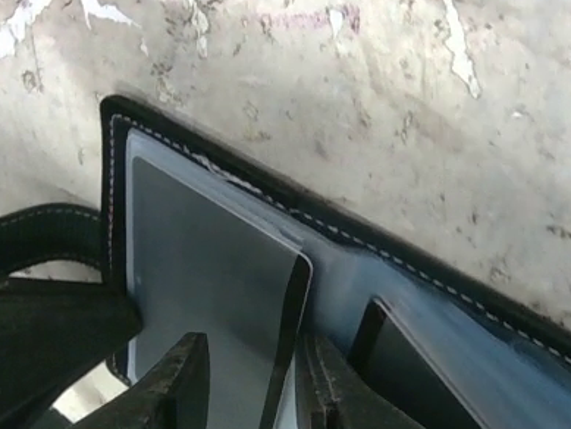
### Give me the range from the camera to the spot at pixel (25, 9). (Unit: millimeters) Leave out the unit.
169

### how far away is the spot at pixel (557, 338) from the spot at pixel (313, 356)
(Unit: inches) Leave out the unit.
1.8

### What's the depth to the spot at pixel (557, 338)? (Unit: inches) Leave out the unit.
4.4

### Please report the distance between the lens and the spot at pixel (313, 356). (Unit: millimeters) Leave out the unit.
125

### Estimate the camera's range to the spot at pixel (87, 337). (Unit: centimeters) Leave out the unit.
17.3

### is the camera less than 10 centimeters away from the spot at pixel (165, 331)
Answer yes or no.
no

